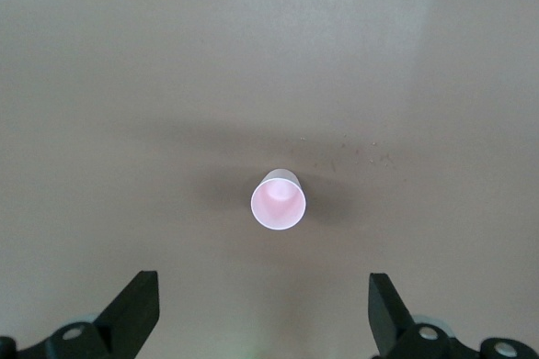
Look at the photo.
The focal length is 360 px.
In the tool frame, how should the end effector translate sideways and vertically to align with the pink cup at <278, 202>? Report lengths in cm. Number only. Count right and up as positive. [-0.6, -6.0]
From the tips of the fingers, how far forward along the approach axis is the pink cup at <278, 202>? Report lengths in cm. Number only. 38.8
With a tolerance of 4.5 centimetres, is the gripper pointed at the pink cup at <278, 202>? no
